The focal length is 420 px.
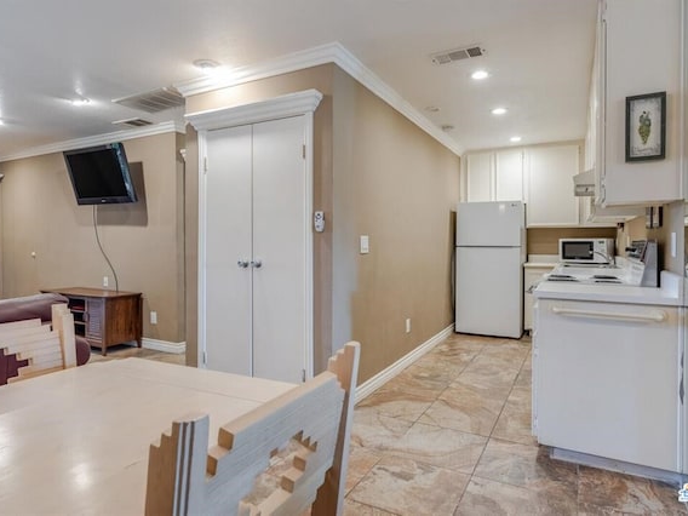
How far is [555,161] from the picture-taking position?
5.31 m

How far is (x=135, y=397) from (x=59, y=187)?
5.46 meters

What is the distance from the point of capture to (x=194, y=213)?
343 centimetres

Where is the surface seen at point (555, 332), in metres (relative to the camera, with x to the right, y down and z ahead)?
(1.11, 0.39, 2.19)

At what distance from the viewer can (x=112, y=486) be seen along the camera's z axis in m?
0.73

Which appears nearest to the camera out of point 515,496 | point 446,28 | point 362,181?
point 515,496

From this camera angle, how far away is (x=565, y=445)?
218cm

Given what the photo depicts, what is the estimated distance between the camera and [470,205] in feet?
17.2

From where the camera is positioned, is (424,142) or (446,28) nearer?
(446,28)

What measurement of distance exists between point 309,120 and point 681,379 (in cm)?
250

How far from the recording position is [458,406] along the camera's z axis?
3.00 m

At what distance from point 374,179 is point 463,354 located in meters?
2.17

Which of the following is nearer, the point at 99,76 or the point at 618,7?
the point at 618,7

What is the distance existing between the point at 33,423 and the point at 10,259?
252 inches

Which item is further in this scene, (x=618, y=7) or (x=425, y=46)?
(x=425, y=46)

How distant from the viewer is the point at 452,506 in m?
1.86

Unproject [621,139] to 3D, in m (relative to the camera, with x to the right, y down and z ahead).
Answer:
(1.41, -0.60, 2.10)

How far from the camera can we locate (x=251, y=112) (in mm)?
3020

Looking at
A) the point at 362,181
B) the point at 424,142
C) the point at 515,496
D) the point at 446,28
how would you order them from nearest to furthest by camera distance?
the point at 515,496
the point at 446,28
the point at 362,181
the point at 424,142

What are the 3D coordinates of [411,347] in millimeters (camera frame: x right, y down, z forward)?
(652, 859, 4060)

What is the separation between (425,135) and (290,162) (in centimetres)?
206

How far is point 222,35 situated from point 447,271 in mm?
3672

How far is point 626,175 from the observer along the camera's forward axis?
210 cm
